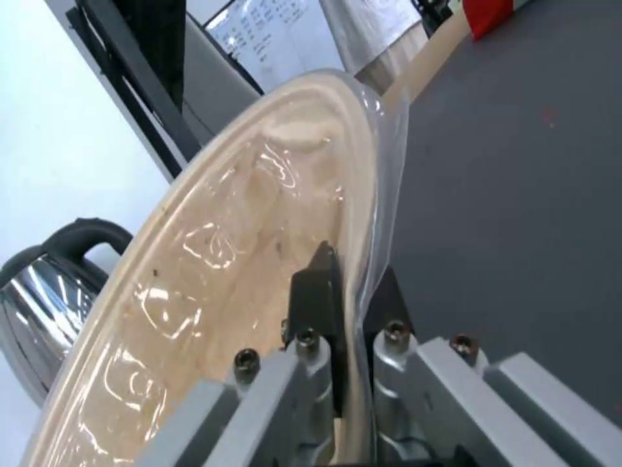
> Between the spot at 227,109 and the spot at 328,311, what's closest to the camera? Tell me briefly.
The spot at 328,311.
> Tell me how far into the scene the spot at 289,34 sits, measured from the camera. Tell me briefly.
That's 267 centimetres.
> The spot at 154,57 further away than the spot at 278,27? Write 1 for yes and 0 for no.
0
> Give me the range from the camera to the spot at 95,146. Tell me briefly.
That's 55 centimetres.
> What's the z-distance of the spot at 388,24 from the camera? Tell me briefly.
Close to 115 centimetres.
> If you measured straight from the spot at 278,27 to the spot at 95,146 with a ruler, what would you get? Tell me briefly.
It's about 242 centimetres.
